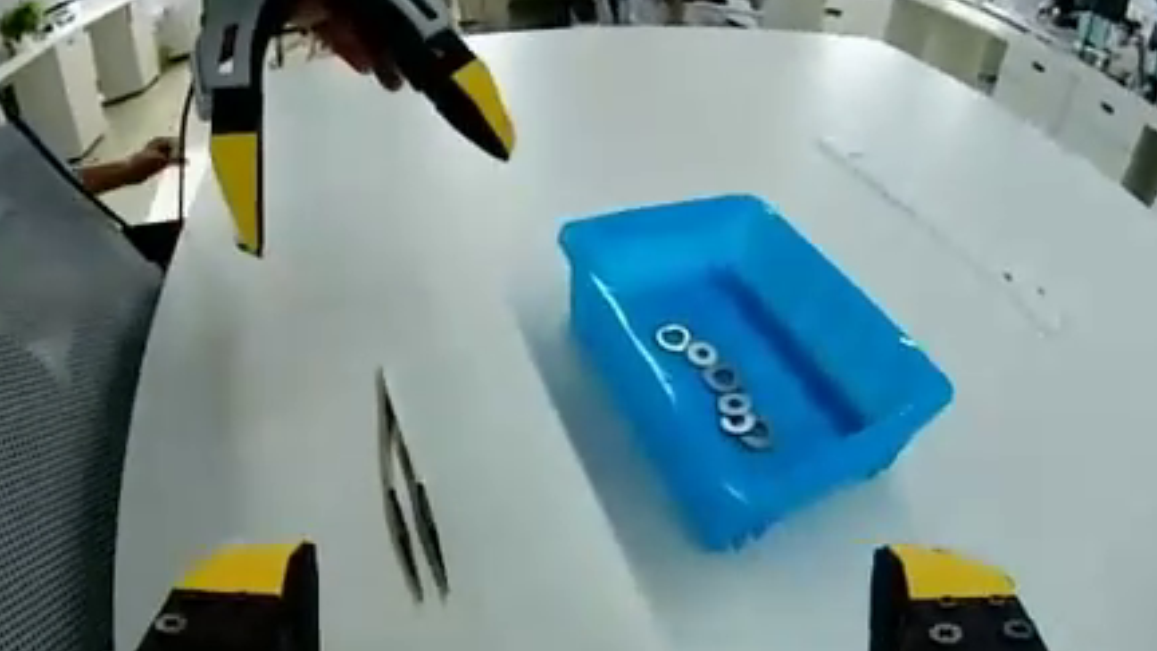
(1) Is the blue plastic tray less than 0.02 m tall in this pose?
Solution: No.
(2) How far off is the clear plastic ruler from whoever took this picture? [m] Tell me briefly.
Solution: Roughly 0.362 m.
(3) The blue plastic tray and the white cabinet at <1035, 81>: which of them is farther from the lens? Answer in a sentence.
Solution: The white cabinet is deeper.
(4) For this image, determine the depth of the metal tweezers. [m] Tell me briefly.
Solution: 0.228 m.
